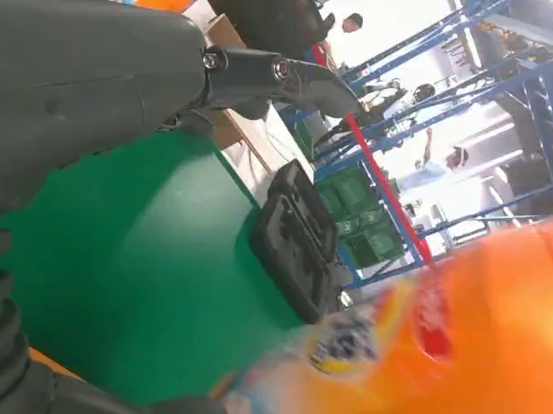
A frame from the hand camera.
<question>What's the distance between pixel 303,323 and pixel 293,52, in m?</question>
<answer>1.871</answer>
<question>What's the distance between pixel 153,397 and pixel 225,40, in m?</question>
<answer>0.725</answer>
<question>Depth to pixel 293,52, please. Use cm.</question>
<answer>223.8</answer>
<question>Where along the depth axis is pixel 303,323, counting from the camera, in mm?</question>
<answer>796</answer>
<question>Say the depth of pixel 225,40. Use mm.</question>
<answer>826</answer>
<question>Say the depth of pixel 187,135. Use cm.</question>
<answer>70.5</answer>
